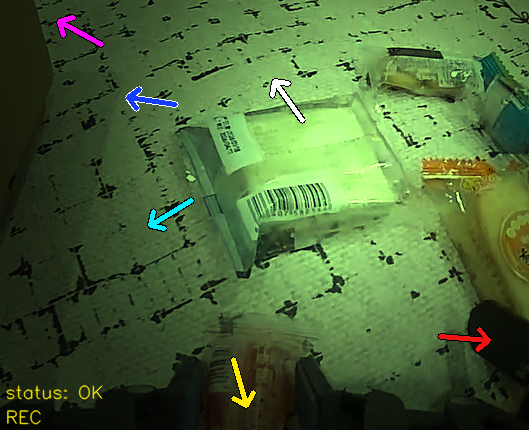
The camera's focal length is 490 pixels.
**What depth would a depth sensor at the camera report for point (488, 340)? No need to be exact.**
14 centimetres.

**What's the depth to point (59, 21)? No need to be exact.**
26 centimetres.

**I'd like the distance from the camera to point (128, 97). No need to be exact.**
23 centimetres.

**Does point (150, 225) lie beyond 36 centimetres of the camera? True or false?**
False.

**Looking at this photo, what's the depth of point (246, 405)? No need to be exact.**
13 centimetres.

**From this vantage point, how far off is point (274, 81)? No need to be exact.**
23 centimetres.

